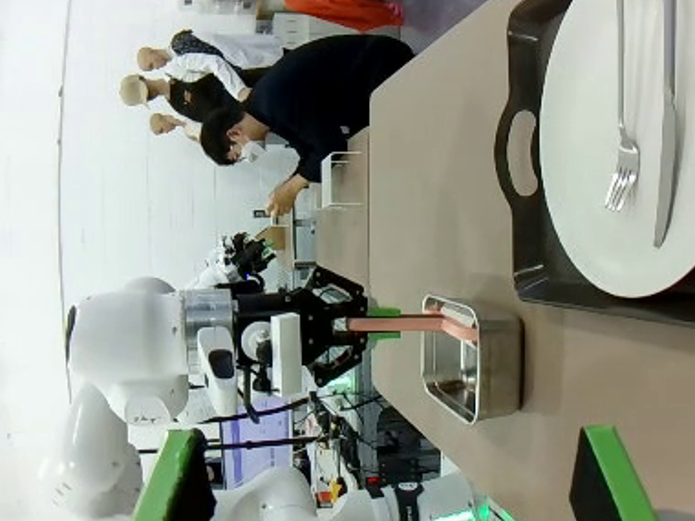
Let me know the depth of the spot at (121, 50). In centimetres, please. The depth of the spot at (121, 50) is 412.8 centimetres.
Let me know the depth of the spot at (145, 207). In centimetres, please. The depth of the spot at (145, 207) is 421.5 centimetres.
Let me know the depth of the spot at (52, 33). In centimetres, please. The depth of the spot at (52, 33) is 402.4 centimetres.
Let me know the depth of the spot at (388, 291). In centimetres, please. The depth of the spot at (388, 291) is 118.8 centimetres.
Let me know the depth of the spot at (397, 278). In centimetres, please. The depth of the spot at (397, 278) is 113.4 centimetres.
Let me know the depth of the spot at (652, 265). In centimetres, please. The depth of the spot at (652, 265) is 43.9 centimetres.
